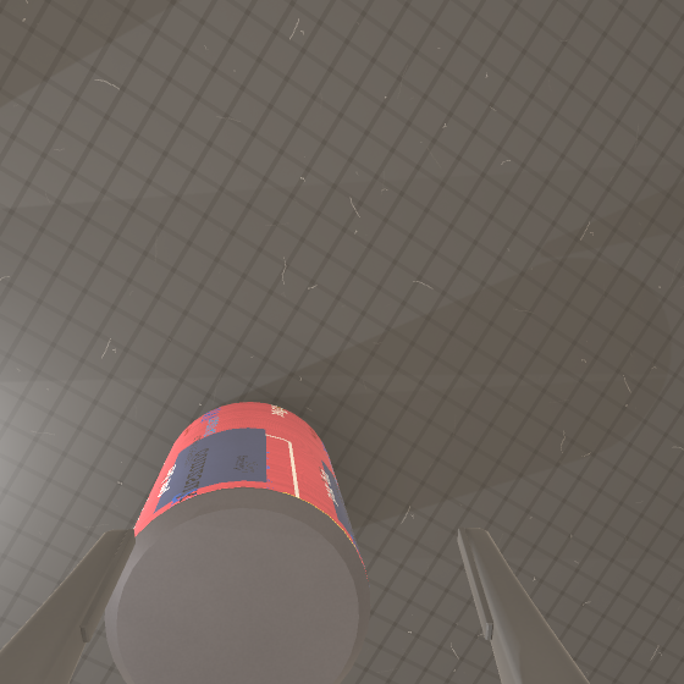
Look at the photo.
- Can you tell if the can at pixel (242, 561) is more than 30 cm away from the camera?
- no
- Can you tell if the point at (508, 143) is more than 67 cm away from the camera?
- no
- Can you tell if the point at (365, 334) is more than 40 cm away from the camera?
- no
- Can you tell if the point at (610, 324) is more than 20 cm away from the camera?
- yes
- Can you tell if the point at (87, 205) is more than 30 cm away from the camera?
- no
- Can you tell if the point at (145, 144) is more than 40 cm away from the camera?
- no
